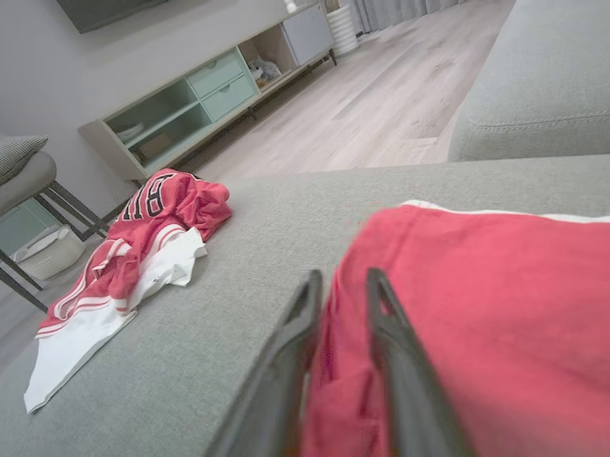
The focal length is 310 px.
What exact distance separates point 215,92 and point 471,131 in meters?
1.99

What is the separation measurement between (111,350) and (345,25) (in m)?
3.31

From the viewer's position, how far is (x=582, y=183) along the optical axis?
205 millimetres

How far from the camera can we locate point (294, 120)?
2.07 m

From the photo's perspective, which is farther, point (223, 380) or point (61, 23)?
point (61, 23)

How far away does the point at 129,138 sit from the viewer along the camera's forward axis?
1.95 m

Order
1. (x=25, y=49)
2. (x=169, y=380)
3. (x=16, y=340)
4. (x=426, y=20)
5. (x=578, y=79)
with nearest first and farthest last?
(x=169, y=380)
(x=578, y=79)
(x=16, y=340)
(x=25, y=49)
(x=426, y=20)

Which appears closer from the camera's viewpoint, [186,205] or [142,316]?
[142,316]

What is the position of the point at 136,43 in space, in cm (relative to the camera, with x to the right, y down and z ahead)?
(-102.9, -113.9, 211.0)

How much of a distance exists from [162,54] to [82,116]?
0.66m

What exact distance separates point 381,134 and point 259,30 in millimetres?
1541

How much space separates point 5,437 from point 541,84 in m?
0.72

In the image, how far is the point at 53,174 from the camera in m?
1.33

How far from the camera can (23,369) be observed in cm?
37.3

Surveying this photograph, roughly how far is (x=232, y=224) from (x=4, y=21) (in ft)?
7.01

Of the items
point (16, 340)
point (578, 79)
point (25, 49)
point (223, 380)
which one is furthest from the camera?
point (25, 49)

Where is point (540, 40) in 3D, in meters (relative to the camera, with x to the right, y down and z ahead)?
(0.380, -0.307, 0.481)

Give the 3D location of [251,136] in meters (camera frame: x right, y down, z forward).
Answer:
(-0.350, -0.607, 2.194)

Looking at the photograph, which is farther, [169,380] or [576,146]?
[576,146]

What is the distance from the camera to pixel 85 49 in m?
1.93

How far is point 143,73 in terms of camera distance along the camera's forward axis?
215.3cm

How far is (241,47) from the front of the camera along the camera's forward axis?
100.19 inches

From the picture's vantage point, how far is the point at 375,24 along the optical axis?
339.9 centimetres
